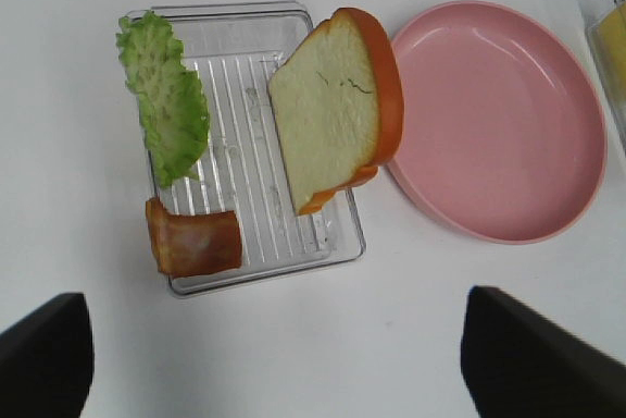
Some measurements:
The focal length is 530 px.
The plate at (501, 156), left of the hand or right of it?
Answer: Right
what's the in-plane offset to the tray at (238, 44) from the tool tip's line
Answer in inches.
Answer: Left by 1.0 inches, up by 1.0 inches
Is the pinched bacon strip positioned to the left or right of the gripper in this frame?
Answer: Left
